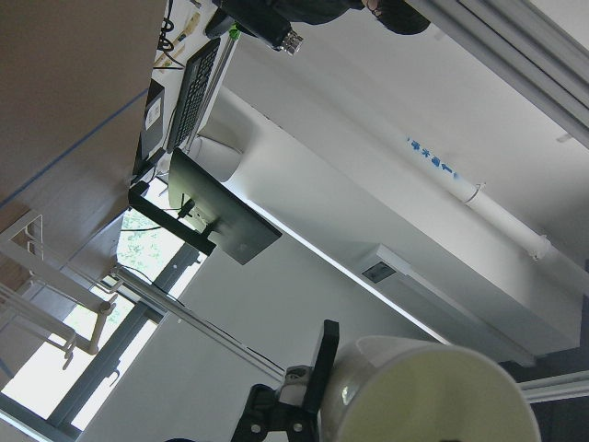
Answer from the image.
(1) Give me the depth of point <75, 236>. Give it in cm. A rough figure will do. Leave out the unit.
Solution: 85
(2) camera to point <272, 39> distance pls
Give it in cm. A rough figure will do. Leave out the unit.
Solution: 100
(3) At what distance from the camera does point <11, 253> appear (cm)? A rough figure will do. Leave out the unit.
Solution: 57
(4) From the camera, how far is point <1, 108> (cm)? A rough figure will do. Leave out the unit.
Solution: 42
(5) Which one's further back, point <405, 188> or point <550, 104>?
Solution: point <405, 188>
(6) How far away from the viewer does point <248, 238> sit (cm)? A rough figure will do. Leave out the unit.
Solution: 113
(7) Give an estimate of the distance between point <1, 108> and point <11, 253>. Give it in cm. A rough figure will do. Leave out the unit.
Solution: 23
